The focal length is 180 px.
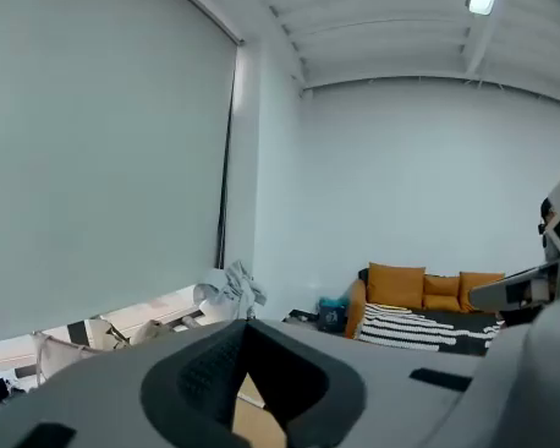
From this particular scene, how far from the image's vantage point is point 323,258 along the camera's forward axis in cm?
194.5

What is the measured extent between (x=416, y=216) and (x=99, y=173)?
2.294 meters

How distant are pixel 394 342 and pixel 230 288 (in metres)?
1.188

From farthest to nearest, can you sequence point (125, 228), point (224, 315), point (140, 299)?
1. point (224, 315)
2. point (140, 299)
3. point (125, 228)

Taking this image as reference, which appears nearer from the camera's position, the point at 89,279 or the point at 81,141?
the point at 81,141

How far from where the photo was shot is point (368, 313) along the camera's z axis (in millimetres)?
1301

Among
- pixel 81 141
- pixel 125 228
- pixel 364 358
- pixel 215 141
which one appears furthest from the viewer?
pixel 215 141

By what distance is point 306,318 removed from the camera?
190.4 cm

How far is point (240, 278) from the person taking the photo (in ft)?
3.233

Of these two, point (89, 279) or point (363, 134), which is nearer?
point (89, 279)

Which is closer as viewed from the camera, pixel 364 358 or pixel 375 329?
pixel 364 358

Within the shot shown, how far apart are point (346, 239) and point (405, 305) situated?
0.819m

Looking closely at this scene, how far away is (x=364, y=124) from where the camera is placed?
5.994 ft

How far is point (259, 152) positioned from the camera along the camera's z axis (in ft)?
3.725

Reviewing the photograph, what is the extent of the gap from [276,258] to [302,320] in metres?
0.934

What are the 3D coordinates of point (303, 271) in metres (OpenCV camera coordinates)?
(0.267, 0.511, 2.000)

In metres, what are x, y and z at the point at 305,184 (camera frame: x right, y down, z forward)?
(0.279, -0.435, 2.031)

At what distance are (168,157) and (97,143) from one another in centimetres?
34.3

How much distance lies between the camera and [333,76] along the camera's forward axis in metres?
1.804

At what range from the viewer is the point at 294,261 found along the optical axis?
6.162 ft

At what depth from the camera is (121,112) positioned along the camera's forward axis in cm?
51.4

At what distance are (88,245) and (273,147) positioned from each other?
1.257 meters

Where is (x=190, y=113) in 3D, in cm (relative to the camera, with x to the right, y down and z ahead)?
(-47.7, -63.1, 86.6)
